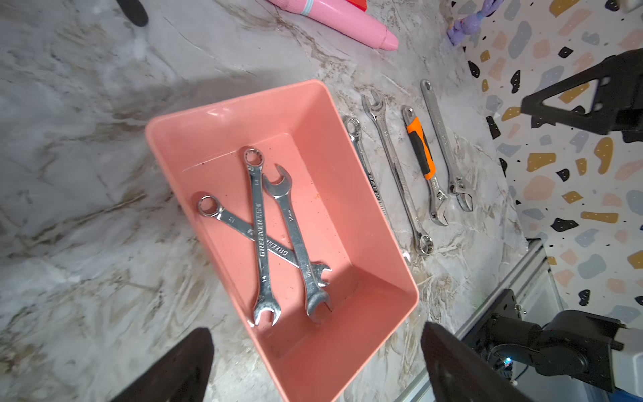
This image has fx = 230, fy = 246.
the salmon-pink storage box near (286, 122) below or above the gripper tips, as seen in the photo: above
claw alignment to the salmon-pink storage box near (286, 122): 0.04 meters left, 0.05 meters up
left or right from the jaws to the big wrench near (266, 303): left
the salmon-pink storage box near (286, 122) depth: 0.25 meters
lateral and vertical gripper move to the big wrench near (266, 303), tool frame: 0.05 meters left, 0.10 meters down
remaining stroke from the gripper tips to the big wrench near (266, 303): 0.10 meters
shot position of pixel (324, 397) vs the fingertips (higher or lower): lower
